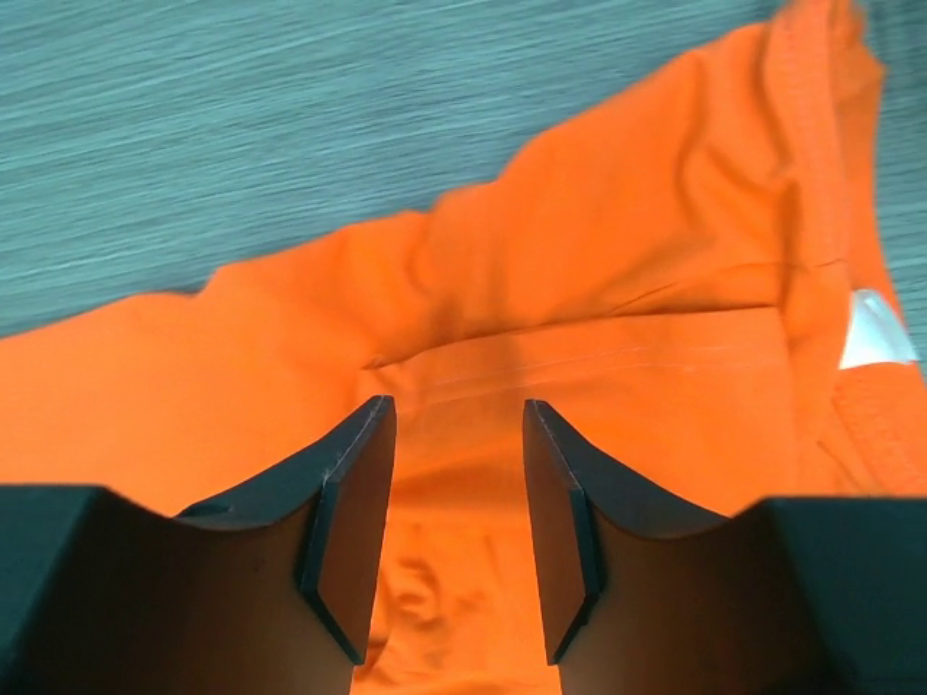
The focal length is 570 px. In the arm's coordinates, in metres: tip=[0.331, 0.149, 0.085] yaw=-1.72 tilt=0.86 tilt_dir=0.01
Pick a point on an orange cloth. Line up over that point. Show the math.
Orange cloth: at (652, 275)
Spot straight below the gripper: (481, 394)
Offset right in the image ≈ 0.058 m
Offset up in the image ≈ 0.041 m
Image right, in the arm's axes = (cos(yaw), sin(yaw)) = (cos(-1.72), sin(-1.72)) = (-0.149, -0.989)
Image up, in the arm's axes = (-sin(yaw), cos(yaw)) = (0.989, -0.149)
Move = offset right × image right + offset up × image up = 0.058 × (-0.149, -0.989) + 0.041 × (0.989, -0.149) = (0.032, -0.063) m
Target = tip + move = (0.331, 0.149) + (0.032, -0.063) = (0.363, 0.086) m
Distance to move = √(0.032² + (-0.063)²) = 0.071 m
Lined up to begin with (within 0.02 m)? 0.071 ≥ 0.02, so no
